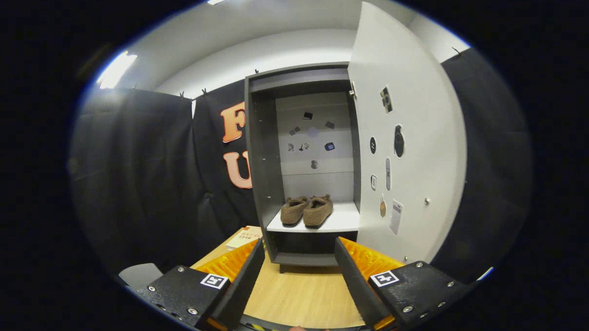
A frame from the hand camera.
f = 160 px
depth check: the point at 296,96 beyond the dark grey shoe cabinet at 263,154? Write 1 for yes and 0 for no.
1
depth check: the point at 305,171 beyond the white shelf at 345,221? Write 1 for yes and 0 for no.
1
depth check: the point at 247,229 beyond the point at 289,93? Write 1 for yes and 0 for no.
1
